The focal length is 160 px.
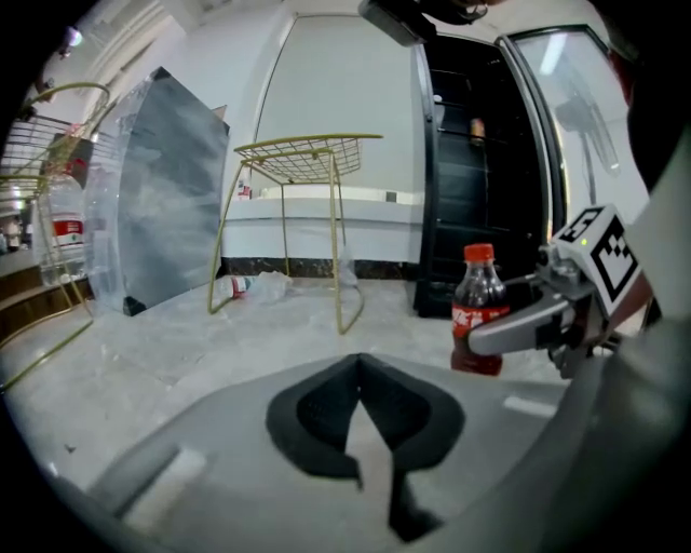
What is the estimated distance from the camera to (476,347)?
0.109 meters

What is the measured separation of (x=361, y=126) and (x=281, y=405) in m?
1.250

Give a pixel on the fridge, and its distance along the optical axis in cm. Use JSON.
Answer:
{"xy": [475, 162], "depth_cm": 50.1}

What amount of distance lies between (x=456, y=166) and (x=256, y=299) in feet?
2.922

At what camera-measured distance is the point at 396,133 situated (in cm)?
82.2

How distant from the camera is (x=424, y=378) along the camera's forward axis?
6.4 cm

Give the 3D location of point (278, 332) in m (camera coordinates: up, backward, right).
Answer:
(-0.123, -0.318, -0.155)

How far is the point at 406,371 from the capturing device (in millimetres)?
74

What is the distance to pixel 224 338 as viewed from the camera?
269 millimetres

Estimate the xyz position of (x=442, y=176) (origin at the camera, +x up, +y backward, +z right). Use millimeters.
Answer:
(400, -557, 373)

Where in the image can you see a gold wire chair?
(307, 162)

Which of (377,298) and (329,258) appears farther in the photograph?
(329,258)

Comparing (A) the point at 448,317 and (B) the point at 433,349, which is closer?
(B) the point at 433,349

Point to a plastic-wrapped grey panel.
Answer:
(162, 194)

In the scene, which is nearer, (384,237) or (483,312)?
(483,312)

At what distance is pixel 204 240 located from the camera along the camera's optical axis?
0.574m

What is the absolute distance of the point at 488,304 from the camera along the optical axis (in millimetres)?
118

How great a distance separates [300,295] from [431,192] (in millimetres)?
491

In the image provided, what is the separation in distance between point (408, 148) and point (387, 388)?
1.188m

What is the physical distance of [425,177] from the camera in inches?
13.39
